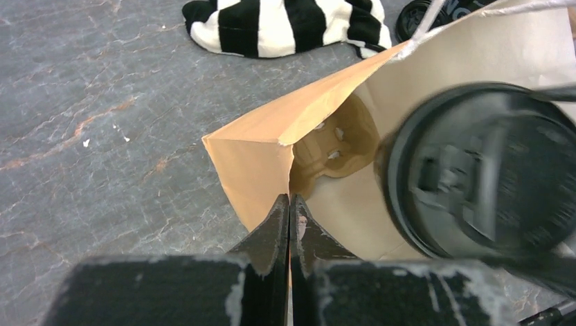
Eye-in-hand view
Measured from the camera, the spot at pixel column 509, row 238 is 12.6 centimetres away.
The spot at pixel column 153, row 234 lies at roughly 36.4 centimetres from the camera.
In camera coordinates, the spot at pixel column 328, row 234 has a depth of 9.4 centimetres.
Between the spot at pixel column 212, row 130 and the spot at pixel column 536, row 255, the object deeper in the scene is the spot at pixel column 212, row 130.
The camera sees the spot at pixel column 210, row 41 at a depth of 43.3 centimetres.
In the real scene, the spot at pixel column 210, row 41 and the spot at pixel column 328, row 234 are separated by 41.2 centimetres, point to point.
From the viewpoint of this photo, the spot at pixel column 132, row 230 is 36.2 centimetres away.
